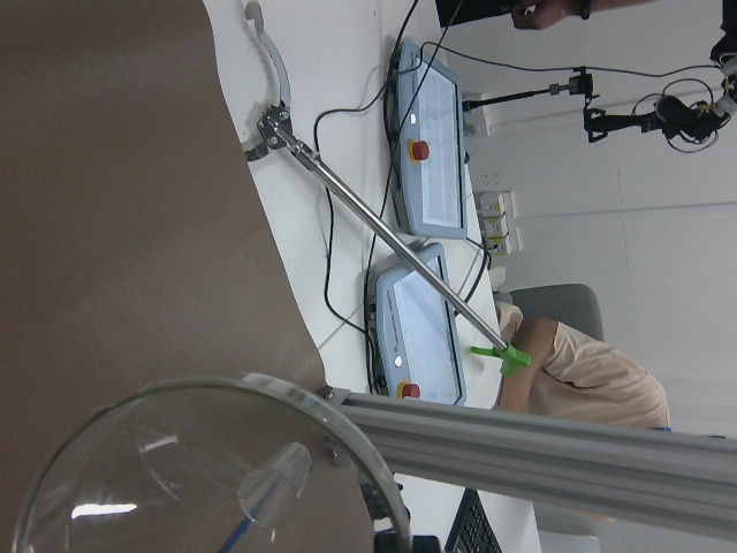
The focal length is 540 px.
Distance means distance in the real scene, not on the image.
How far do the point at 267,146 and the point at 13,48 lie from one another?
298 millimetres

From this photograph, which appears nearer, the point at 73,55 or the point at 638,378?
the point at 73,55

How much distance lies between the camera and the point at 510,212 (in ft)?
7.644

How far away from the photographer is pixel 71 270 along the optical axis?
0.294 m

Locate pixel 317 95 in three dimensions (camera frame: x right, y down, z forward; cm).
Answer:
(-6.3, -22.4, 64.9)

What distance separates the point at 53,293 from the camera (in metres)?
0.285

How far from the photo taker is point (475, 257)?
3.500 ft

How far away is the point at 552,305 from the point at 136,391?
4.593 ft

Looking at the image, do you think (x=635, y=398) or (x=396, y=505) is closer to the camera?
(x=396, y=505)

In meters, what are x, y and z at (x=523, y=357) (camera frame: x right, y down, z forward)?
(0.282, 0.143, 0.981)

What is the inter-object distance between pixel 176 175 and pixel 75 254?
8.7 centimetres

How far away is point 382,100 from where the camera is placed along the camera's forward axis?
77.9 centimetres

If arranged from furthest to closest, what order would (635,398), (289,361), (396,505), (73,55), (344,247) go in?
1. (635,398)
2. (344,247)
3. (289,361)
4. (73,55)
5. (396,505)

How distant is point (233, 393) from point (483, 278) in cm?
92.1

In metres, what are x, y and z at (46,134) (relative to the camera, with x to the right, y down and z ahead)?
(-0.172, -0.077, 0.284)

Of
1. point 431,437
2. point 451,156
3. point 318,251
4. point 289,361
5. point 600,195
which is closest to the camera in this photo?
point 431,437

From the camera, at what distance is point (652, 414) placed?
123.8 cm

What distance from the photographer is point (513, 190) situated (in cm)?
229.0

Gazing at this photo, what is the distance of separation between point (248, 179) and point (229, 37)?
0.211 m

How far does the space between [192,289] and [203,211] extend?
5.5cm

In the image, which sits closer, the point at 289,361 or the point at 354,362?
the point at 289,361

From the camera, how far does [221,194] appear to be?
385mm

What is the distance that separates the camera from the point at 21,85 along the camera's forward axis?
0.274m
